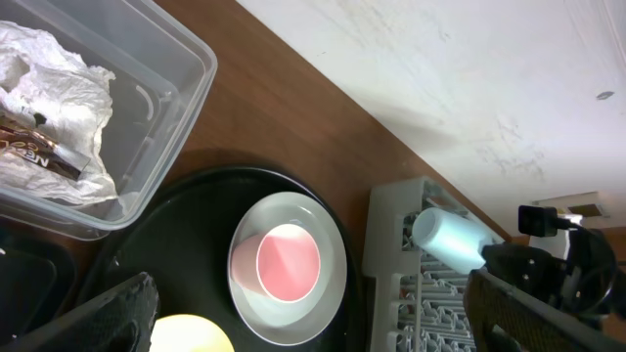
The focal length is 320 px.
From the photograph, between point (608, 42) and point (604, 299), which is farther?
point (608, 42)

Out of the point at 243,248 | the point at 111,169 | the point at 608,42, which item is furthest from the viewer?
the point at 608,42

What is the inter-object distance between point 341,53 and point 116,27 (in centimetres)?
33.5

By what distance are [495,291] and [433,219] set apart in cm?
36.6

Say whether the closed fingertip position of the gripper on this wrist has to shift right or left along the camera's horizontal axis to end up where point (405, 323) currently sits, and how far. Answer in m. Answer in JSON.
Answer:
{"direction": "right", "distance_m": 0.130}

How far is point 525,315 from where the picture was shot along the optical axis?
6.9 cm

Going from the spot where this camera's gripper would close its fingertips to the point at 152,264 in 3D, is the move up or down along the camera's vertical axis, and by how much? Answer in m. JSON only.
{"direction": "down", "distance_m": 0.054}

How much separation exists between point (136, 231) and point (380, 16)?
1.392ft

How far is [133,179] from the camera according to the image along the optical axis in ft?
1.040

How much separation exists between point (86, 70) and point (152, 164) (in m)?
0.103

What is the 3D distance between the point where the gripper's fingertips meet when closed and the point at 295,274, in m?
0.249

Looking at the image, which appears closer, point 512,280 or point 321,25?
point 512,280

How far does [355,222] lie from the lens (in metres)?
0.546

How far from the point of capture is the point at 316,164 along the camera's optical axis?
1.684 ft

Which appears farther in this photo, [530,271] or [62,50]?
[530,271]

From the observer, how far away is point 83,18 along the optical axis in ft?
1.011

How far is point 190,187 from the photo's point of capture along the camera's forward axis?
357mm

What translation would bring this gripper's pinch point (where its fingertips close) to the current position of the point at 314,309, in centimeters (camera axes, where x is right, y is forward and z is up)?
(0.3, 33.2, -14.5)

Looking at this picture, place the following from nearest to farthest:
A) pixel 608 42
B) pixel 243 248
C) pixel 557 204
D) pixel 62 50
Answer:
pixel 62 50 → pixel 243 248 → pixel 608 42 → pixel 557 204

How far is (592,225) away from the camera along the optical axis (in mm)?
868

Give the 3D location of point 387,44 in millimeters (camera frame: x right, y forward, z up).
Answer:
(118, 501, 210)

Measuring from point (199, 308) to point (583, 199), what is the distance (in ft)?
2.943

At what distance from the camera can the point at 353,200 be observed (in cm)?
55.5

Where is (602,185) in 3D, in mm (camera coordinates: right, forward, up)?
(656, 713, -19)

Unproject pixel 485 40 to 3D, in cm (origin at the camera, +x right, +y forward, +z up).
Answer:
(25.4, 46.4, 20.1)

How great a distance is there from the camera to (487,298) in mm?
84

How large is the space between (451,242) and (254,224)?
0.843 feet
